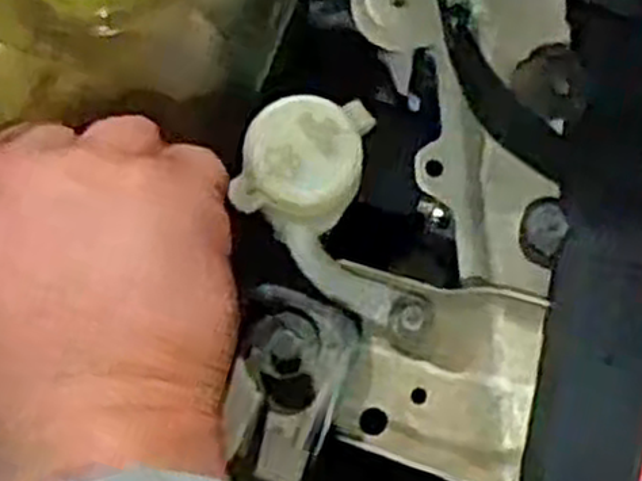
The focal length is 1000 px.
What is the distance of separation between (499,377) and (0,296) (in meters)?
0.180

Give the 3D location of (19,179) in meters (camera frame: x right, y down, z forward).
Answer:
(-0.080, -0.016, 0.264)

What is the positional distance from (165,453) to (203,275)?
47mm

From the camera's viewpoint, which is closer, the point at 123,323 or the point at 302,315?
the point at 123,323

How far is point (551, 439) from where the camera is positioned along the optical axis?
35.0cm

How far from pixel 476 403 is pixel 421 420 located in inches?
0.83

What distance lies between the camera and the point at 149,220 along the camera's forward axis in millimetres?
265

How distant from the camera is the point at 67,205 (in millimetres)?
263

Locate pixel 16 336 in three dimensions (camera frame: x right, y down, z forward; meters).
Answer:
(-0.078, 0.024, 0.256)

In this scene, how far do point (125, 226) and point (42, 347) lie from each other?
3.7 centimetres

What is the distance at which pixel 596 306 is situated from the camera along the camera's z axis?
0.353 metres

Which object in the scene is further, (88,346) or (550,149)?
(550,149)

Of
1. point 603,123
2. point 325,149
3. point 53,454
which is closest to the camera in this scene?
point 53,454

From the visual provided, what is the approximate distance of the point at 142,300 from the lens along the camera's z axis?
0.850 feet

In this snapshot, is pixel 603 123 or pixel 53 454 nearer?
pixel 53 454

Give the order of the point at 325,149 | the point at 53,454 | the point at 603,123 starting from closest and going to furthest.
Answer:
the point at 53,454, the point at 325,149, the point at 603,123

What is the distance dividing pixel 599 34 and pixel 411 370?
0.151 meters

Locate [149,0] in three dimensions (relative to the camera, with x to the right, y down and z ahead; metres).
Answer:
(-0.058, -0.081, 0.334)

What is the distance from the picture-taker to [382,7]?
1.277 ft

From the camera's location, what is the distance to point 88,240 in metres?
0.261

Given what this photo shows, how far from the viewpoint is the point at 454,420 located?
0.368 meters

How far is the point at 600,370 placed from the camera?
350 mm

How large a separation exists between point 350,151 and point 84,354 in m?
0.126
